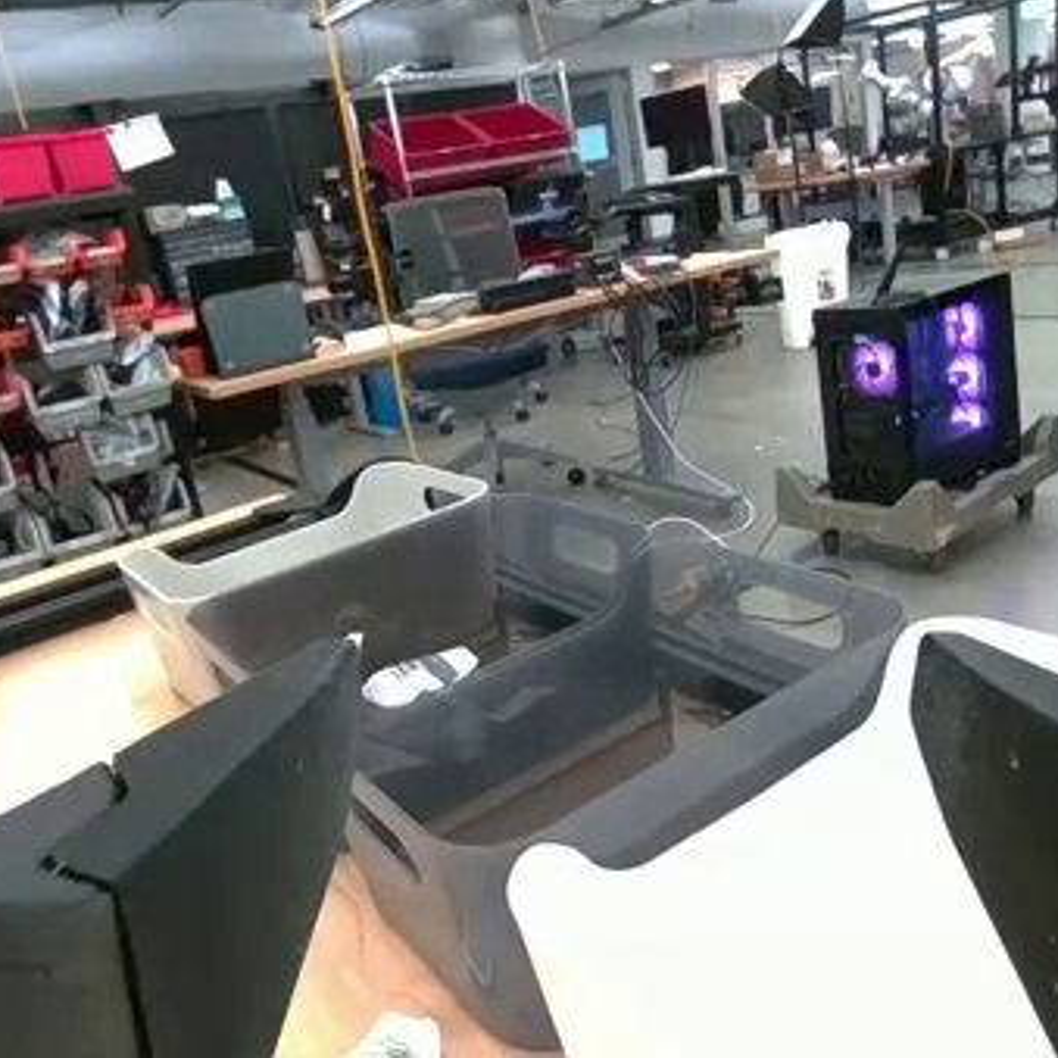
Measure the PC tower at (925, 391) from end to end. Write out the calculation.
Actual size ~ 48.3 cm
Edges: (823, 402), (1016, 382)
Apparent size = sqrt((1016 - 823)**2 + (402 - 382)**2) = 194 px
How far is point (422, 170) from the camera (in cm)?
333.5
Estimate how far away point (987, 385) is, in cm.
238.6
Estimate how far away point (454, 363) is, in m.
2.551
